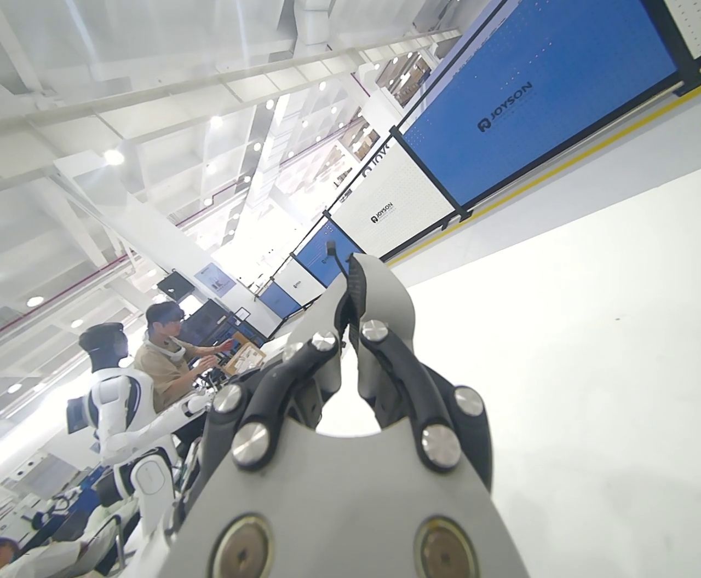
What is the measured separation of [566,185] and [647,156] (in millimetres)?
347

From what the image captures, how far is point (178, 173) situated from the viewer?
6378 mm

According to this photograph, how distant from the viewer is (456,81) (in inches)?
72.70

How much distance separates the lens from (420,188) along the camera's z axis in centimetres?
244.7

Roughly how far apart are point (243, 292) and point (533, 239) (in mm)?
5467

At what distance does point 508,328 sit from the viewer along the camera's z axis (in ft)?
1.158

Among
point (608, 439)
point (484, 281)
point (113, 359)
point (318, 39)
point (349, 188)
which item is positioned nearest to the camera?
point (608, 439)

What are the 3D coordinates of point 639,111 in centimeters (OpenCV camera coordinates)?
(180.3, -103.8, 155.6)

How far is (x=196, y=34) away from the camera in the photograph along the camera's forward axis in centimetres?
530.3

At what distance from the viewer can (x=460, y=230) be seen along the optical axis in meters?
2.243

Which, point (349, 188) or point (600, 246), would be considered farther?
point (349, 188)

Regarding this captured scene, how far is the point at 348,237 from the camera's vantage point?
3217mm

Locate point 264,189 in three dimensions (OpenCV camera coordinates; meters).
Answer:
(-2.934, -2.822, 8.059)

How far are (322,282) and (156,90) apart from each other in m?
5.626

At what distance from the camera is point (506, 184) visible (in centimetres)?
211.7

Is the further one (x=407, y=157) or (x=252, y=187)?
(x=252, y=187)

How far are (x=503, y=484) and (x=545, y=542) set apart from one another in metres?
0.046

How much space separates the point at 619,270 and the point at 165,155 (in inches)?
316.58

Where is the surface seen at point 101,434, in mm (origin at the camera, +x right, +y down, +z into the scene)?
(-1155, 724, 1092)

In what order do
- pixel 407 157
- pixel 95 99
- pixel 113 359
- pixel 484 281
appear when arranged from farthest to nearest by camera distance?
pixel 95 99 > pixel 407 157 > pixel 113 359 > pixel 484 281

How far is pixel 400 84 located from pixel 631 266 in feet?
36.247

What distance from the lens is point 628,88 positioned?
4.954ft

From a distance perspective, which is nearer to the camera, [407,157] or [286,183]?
[407,157]
